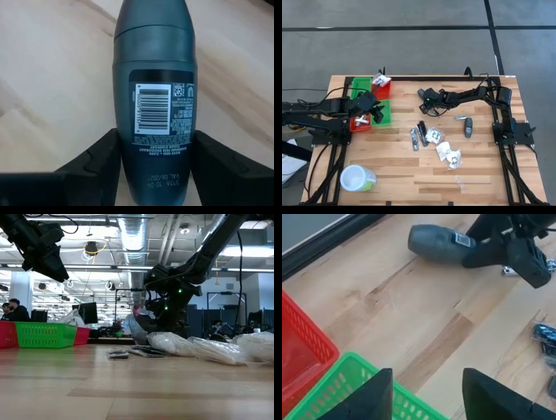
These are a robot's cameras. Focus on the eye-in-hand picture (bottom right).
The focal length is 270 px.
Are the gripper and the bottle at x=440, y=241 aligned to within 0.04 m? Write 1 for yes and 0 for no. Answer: 0
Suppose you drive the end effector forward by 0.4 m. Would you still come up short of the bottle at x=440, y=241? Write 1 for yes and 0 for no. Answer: 0
